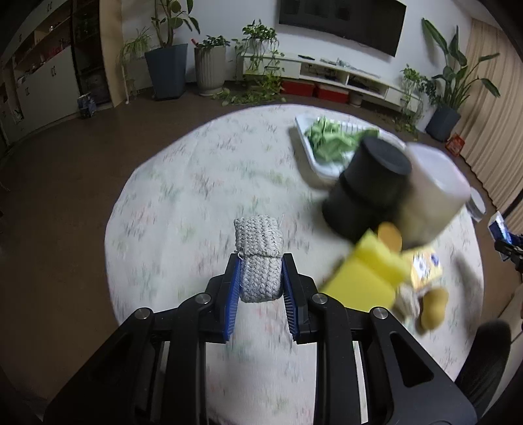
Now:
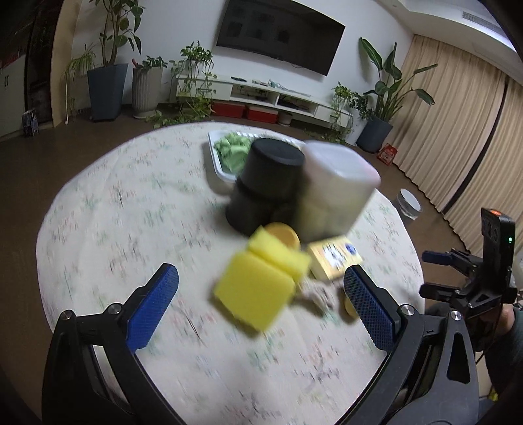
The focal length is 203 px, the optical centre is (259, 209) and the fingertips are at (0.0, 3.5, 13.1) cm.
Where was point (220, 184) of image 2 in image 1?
[313, 177]
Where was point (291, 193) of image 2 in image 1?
[394, 199]
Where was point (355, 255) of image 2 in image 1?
[437, 266]
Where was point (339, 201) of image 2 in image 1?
[435, 213]
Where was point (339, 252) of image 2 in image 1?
[425, 262]
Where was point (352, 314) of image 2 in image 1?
[425, 326]
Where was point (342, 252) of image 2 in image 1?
[428, 263]
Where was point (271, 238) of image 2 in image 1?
[379, 244]
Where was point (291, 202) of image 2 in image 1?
[392, 209]
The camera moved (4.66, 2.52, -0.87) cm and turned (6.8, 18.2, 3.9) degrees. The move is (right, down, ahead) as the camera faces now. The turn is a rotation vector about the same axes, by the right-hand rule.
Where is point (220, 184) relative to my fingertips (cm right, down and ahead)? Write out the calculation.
Match in image 1: (313, 177)
Lens distortion: too large to triangulate
Depth by eye: about 32.6 cm
Right of the camera: about -6.5 cm
Down from the camera: about -4.0 cm
From the fingertips = (right, down, depth) - fingertips = (-6.5, -4.0, 32.6) - (0.0, 3.5, 13.1) = (-6.5, -7.5, 19.5) cm
Would the fingertips close on that exact spot? no
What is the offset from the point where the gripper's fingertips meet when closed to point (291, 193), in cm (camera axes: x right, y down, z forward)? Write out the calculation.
Match in image 1: (394, 199)
Lens distortion: too large to triangulate
Depth by eye: about 23.8 cm
Right of the camera = (x - centre x) * depth / focal length = (291 - 259) * 23.8 / 203 = 3.8 cm
Down from the camera = (y - centre y) * depth / focal length = (193 - 209) * 23.8 / 203 = -1.9 cm
From the fingertips = (right, down, depth) - fingertips = (3.8, -1.9, 23.8) - (0.0, 3.5, 13.1) = (3.8, -5.4, 10.7) cm
Would the fingertips close on that exact spot? no
